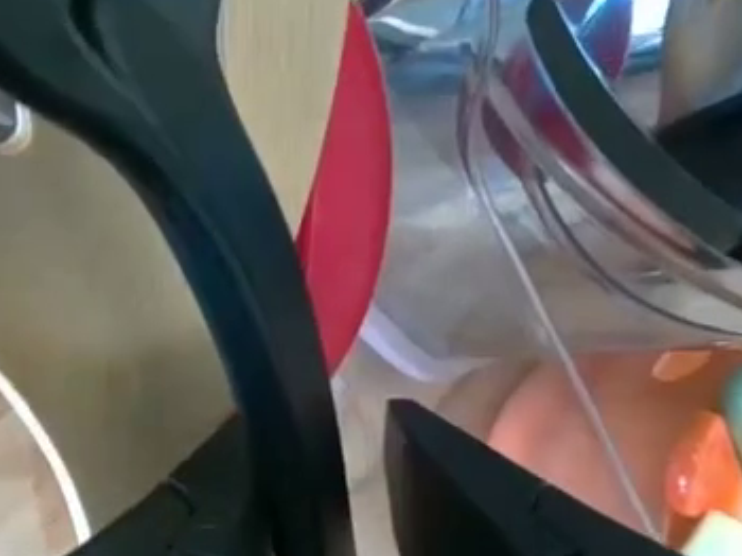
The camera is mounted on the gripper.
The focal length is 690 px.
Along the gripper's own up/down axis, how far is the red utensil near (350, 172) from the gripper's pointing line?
Up 3.5cm.

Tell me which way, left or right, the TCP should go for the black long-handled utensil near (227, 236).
Left.

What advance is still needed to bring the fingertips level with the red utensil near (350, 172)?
3.0cm.

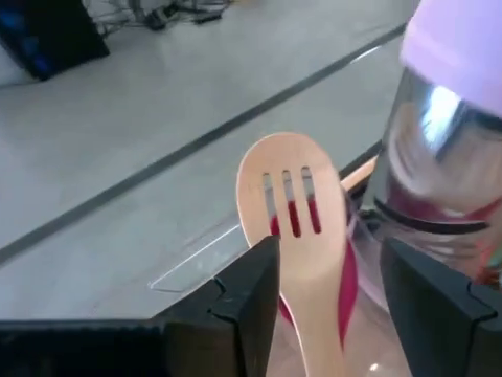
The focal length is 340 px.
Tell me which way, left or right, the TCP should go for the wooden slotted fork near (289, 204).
Left.

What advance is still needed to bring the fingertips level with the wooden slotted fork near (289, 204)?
8.6cm.

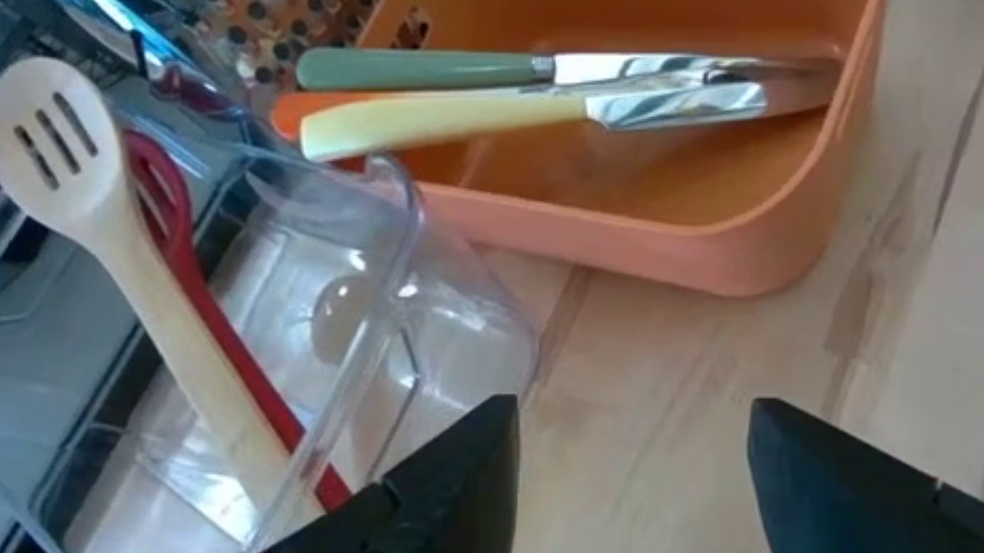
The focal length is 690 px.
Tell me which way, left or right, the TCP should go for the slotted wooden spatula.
Left.

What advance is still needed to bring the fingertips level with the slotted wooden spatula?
20.3cm.

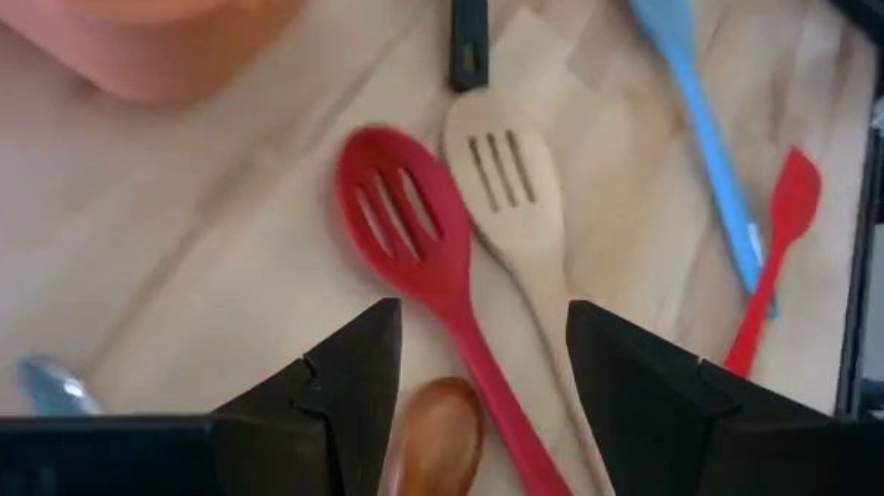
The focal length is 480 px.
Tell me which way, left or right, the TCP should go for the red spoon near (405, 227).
Left.

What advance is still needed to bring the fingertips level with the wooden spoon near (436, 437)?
6.2cm.

